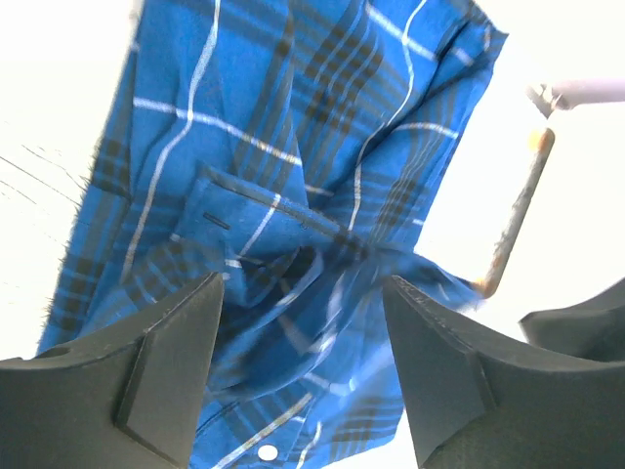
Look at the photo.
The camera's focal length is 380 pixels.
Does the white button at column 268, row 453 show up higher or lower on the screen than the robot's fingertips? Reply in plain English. The white button at column 268, row 453 is lower in the camera image.
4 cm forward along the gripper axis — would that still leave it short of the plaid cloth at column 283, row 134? Yes.
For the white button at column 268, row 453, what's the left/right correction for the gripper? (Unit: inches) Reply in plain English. The off-center distance of the white button at column 268, row 453 from the gripper centerline is 1 in to the left.
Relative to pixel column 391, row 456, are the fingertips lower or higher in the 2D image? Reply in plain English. The fingertips are higher in the 2D image.
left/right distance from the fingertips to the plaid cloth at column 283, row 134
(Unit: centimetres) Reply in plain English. The arm's lateral step to align the jaws with the plaid cloth at column 283, row 134 is 1 cm to the left.
